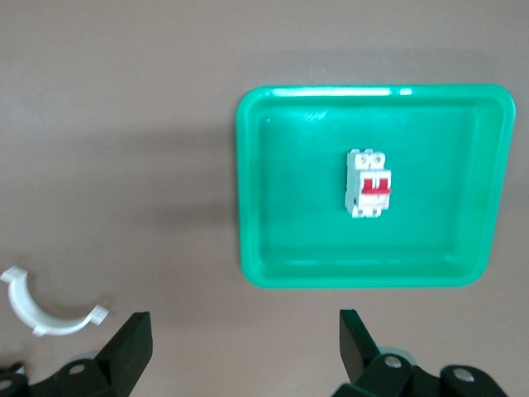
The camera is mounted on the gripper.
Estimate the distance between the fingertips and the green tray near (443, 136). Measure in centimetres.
37 centimetres
